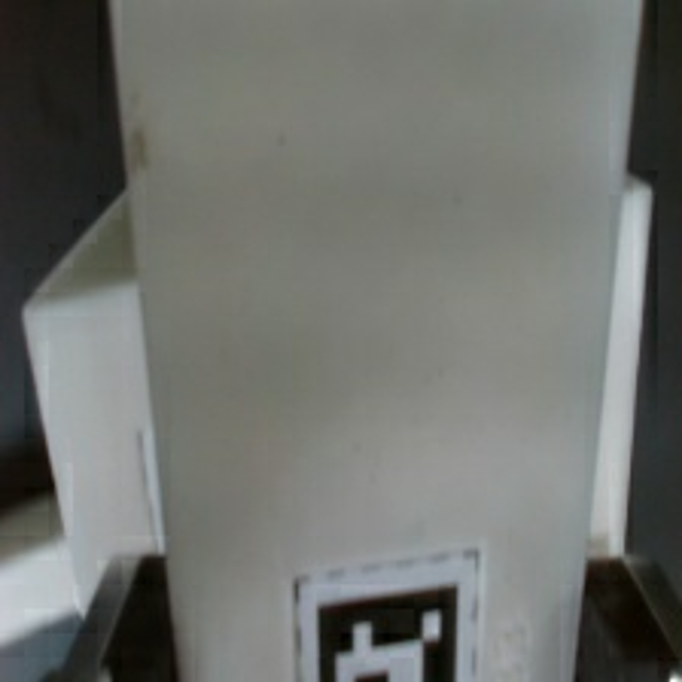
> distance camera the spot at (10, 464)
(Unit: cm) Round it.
~24 centimetres
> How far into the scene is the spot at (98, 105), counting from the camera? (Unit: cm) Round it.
~21 centimetres
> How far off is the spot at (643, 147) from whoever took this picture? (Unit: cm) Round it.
~23 centimetres
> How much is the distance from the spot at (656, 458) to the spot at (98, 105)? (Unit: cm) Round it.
~30 centimetres
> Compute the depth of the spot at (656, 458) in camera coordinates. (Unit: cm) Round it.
~27 centimetres
